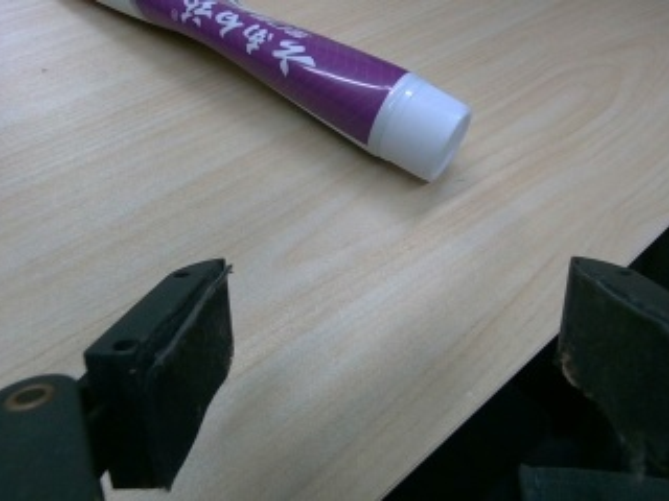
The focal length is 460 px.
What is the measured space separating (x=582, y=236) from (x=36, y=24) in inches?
8.73

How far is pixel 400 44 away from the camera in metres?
0.195

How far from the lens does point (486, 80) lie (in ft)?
0.614

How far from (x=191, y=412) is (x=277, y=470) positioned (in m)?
0.043

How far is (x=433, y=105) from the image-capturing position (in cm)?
13.7

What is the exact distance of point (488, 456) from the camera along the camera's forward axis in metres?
0.114

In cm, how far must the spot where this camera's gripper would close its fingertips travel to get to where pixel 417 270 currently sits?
2.8

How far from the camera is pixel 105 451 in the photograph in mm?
65

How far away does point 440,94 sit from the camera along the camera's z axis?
0.140 m

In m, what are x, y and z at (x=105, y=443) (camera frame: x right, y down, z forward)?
(-0.031, 0.027, 0.064)

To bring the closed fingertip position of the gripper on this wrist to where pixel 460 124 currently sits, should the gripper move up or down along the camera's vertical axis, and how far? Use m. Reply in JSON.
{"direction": "up", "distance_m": 0.047}

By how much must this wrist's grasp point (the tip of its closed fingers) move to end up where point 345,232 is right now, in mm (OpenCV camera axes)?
(-13, -13, 32)

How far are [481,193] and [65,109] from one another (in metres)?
0.148

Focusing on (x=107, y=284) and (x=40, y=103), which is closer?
(x=107, y=284)

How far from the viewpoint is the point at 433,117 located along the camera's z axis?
136mm

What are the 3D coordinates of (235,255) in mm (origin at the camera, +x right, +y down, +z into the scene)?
(-29, 2, 138)

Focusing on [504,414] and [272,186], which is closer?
[504,414]

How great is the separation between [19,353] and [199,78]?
0.112 meters

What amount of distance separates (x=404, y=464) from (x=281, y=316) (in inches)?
1.99

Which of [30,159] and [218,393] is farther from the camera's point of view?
[30,159]

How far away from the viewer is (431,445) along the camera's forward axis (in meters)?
0.114

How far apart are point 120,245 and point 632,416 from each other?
133mm

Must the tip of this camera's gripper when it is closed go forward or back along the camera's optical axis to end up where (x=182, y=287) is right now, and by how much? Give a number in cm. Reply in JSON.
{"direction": "back", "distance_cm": 3.0}

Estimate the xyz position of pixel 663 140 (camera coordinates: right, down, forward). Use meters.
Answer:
(0.135, -0.045, 0.177)

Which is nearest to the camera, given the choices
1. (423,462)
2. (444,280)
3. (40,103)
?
(423,462)

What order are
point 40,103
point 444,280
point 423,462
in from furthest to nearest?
point 40,103
point 444,280
point 423,462

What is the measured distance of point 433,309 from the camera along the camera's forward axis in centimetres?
13.3
